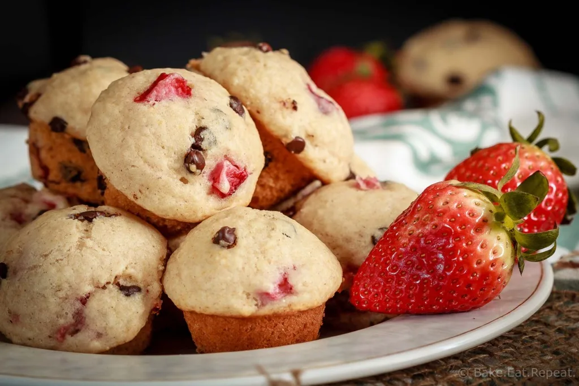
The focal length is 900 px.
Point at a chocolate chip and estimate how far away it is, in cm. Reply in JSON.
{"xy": [92, 215], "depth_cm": 23.9}
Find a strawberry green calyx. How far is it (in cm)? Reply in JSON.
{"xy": [519, 211], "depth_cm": 22.8}
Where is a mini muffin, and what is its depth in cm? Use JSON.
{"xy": [251, 282], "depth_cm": 22.2}
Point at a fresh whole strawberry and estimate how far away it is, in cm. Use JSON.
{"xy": [453, 248], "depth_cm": 23.0}
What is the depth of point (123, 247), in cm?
23.5
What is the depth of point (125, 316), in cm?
22.7
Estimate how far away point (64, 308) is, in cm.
22.3
